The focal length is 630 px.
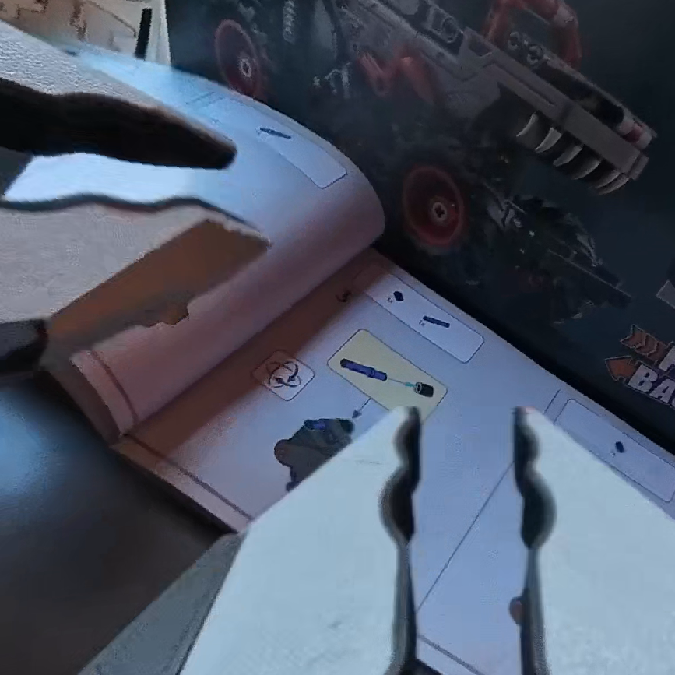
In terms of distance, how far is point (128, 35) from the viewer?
1.109ft

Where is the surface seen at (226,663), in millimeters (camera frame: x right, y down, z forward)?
(-13, 39, 72)

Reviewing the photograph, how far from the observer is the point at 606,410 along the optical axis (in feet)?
0.77

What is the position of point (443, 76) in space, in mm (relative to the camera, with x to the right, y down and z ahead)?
(36, -75, 209)

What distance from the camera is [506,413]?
0.23 metres

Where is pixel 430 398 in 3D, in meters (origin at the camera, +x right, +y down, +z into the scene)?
(0.036, 0.024, 0.227)

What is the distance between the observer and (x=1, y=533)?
0.18 m

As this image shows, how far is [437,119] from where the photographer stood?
0.22 m

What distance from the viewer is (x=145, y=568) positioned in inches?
7.06

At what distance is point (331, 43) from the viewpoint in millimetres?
230

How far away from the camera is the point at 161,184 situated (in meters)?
0.22

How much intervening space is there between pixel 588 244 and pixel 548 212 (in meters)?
0.02

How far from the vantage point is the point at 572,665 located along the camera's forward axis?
0.208 ft
